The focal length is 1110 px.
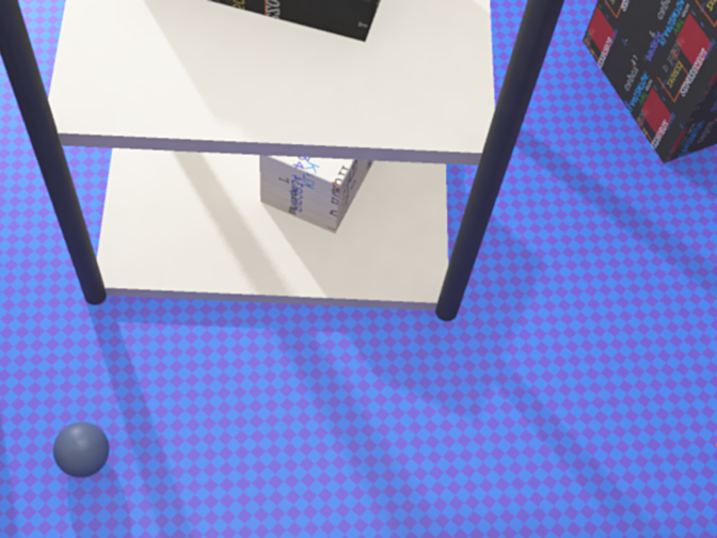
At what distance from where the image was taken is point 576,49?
1.01m

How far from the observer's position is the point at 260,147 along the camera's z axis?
68.1 centimetres

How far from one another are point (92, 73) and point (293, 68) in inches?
4.98

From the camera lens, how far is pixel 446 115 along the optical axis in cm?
69.4

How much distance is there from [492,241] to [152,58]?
34.1cm

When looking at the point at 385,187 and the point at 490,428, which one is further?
the point at 385,187

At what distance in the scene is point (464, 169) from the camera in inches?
37.22

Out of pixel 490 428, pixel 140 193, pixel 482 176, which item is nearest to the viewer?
pixel 482 176

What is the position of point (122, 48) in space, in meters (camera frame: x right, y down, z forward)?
(-0.150, -0.140, 0.702)

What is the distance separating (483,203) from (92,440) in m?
0.32

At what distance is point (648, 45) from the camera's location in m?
0.92

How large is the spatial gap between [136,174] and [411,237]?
23.1 centimetres

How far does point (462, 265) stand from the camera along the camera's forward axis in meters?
0.79

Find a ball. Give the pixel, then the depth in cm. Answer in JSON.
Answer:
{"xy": [81, 449], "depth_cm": 77.1}

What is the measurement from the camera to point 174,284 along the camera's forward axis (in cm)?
86.1

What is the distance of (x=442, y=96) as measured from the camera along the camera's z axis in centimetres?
70.0

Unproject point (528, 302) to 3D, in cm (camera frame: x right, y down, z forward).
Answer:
(13.5, 2.7, 89.1)
